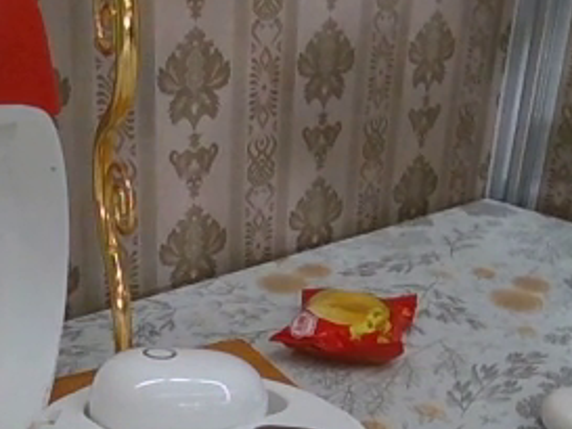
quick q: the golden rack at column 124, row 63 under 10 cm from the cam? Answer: No.
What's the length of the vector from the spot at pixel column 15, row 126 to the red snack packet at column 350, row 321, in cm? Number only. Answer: 47.4
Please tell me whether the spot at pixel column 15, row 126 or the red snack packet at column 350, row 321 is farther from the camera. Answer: red snack packet at column 350, row 321
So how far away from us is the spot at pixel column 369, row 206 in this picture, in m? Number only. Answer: 0.810
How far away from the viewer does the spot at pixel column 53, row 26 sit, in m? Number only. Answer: 0.532
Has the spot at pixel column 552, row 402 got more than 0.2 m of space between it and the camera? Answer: Yes.
